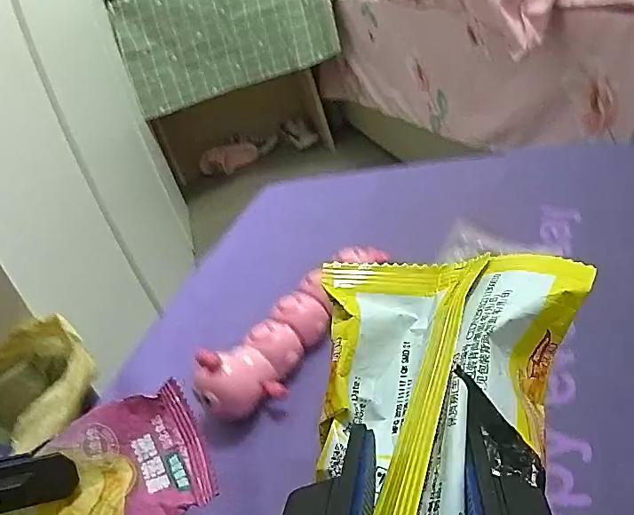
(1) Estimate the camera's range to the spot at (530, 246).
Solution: approx. 32.1 cm
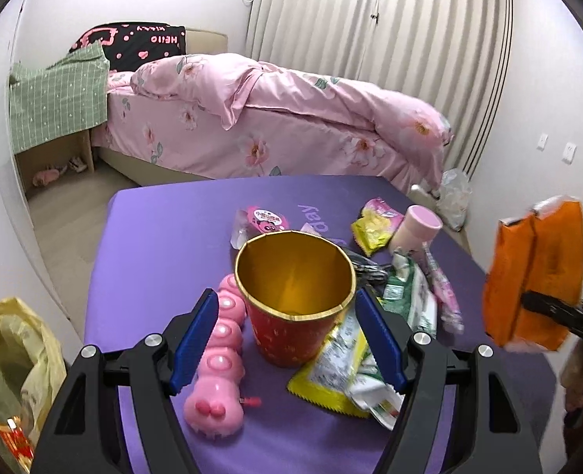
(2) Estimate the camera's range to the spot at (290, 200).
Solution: approx. 35.7 cm
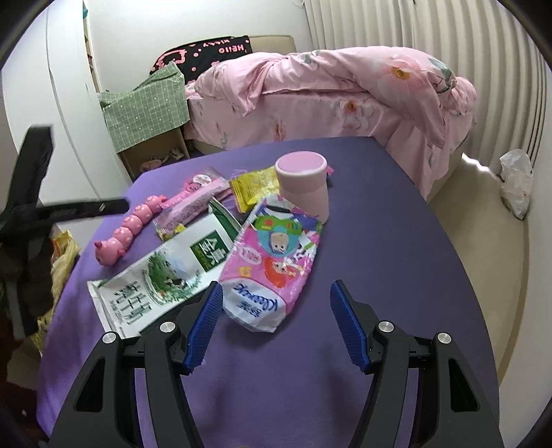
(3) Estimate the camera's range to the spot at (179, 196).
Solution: approx. 27.4 cm
